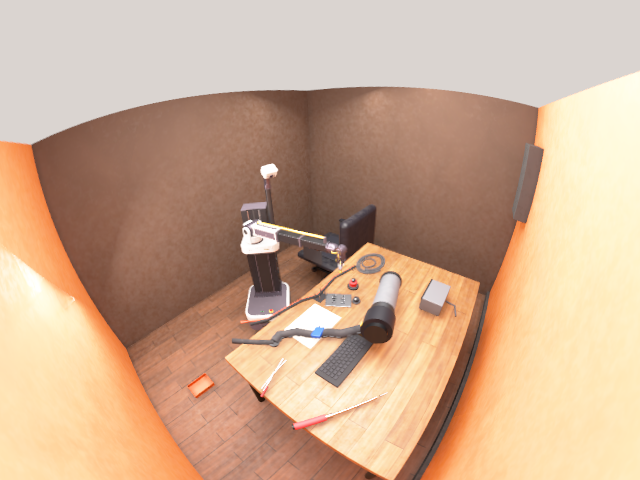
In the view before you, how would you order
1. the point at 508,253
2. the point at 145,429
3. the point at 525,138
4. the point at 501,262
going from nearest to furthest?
1. the point at 145,429
2. the point at 525,138
3. the point at 508,253
4. the point at 501,262

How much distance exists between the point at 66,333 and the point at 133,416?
70.6 centimetres

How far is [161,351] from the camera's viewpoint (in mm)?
2197

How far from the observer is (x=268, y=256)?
8.198 feet

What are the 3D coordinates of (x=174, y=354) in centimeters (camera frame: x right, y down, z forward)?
(-159.9, 125.8, 218.9)

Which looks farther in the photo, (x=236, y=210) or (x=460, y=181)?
(x=236, y=210)

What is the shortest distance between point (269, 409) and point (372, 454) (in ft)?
3.814

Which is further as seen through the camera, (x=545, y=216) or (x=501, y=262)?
(x=501, y=262)

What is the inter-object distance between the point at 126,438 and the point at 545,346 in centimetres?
199.8

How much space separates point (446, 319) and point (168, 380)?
266.0cm

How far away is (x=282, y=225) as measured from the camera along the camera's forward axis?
3798 mm

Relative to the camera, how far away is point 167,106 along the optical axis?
1.886 meters

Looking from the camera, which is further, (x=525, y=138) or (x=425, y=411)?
(x=525, y=138)

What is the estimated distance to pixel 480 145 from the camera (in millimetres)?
2176

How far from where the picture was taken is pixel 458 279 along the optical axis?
2.089 m

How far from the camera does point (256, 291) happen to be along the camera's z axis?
2715 mm

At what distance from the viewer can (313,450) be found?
143.7 cm

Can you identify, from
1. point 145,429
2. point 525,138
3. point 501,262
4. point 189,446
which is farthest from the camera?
point 501,262

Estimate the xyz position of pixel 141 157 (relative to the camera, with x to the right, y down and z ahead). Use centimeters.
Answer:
(-173.3, -80.1, 187.1)

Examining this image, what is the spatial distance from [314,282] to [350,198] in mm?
1361

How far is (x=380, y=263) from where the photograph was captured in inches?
93.83

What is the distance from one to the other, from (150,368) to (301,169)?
3420 millimetres

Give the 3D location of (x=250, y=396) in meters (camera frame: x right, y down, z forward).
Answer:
(-0.628, 1.413, 1.863)
